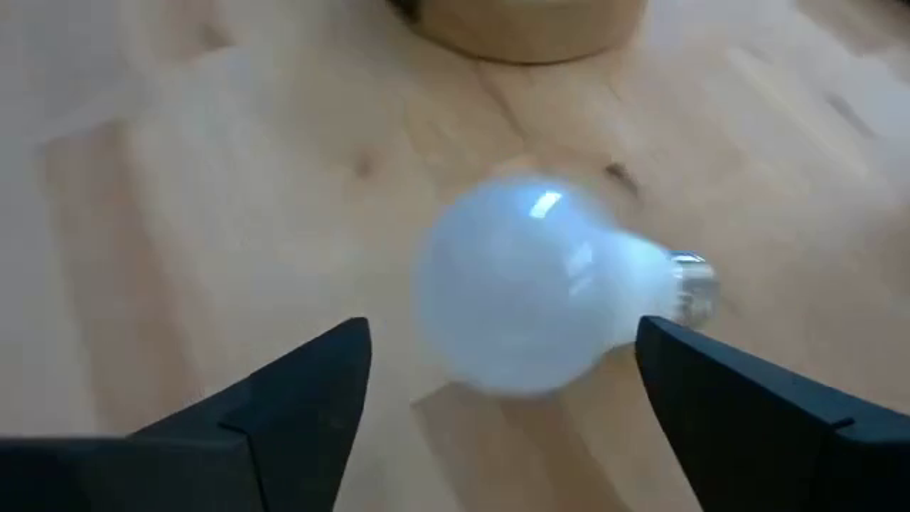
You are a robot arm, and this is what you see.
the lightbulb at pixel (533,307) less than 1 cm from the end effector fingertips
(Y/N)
N

